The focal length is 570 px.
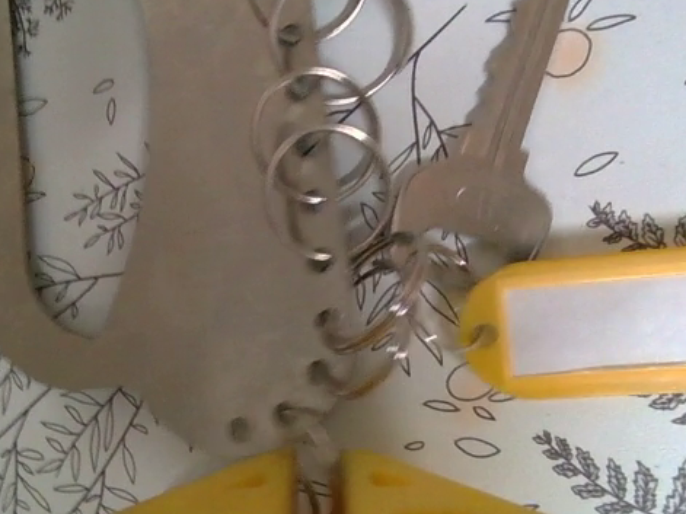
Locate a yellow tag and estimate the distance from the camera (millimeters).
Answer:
(622,318), 89 millimeters

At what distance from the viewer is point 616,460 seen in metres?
0.09

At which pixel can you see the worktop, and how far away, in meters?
(654, 63), 0.093 meters

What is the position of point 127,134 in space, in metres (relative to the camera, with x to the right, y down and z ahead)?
(-0.043, -0.024, 0.111)

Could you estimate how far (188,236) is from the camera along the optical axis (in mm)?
103

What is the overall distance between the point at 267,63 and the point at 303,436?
0.219ft

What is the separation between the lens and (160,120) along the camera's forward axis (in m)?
0.11

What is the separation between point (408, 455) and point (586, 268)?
1.66 inches

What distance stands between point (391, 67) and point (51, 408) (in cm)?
9.4

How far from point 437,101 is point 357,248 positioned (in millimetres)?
29

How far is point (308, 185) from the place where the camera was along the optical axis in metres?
0.10

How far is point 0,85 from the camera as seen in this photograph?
11.6cm

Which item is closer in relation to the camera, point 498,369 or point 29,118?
point 498,369

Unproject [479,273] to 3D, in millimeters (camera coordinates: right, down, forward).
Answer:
(23, 3, 96)

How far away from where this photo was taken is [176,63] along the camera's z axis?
10.8 centimetres

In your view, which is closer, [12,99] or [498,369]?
[498,369]

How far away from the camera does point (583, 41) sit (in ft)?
0.31

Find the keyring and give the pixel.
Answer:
(201, 208)

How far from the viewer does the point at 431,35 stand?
0.328 ft
